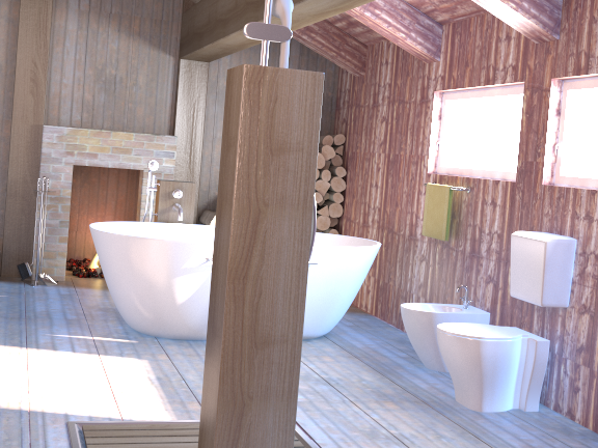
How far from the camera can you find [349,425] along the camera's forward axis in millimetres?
4254

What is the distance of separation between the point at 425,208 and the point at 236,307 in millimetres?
3618

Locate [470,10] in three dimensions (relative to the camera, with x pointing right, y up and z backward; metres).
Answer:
(1.10, 1.37, -5.85)

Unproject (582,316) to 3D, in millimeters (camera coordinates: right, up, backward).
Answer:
(1418, -463, -4604)

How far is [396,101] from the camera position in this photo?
23.5 ft

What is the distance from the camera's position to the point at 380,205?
7357 mm

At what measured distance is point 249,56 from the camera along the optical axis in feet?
27.3

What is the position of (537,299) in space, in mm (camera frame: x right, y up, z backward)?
(1217, -383, -4709)

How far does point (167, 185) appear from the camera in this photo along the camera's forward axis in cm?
671

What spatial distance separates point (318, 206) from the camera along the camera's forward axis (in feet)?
27.1

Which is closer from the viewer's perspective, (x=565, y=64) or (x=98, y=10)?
(x=565, y=64)

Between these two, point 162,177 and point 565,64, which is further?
point 162,177

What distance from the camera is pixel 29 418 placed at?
13.1 feet

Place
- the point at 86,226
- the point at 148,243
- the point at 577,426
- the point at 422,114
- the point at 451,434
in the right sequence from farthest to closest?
the point at 86,226, the point at 422,114, the point at 148,243, the point at 577,426, the point at 451,434

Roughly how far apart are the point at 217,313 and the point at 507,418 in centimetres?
222

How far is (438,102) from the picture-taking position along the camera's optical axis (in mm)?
6485

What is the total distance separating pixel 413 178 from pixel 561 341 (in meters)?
2.23

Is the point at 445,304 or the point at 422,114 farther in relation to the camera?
the point at 422,114

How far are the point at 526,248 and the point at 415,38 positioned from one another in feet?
6.96

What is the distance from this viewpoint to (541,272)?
4671mm

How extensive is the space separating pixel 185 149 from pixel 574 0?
4.17m

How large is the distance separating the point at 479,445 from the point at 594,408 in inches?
29.0

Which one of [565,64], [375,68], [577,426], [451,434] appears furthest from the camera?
[375,68]
